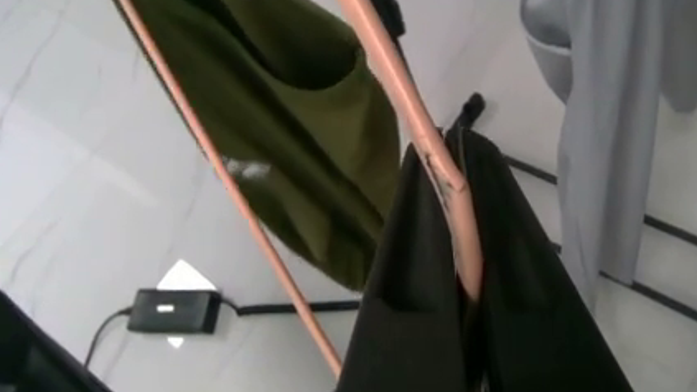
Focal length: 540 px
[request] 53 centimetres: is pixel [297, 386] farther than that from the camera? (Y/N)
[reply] Y
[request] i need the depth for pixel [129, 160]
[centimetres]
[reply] Estimated at 163.1 centimetres.
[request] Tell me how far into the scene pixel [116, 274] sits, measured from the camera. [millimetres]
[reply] 1467 millimetres from the camera.
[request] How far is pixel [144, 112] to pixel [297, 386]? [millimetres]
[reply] They're about 988 millimetres apart.
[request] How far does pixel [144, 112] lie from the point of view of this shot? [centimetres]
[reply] The camera is 170.0 centimetres from pixel [144, 112].
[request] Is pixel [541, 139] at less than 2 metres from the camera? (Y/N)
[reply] Y
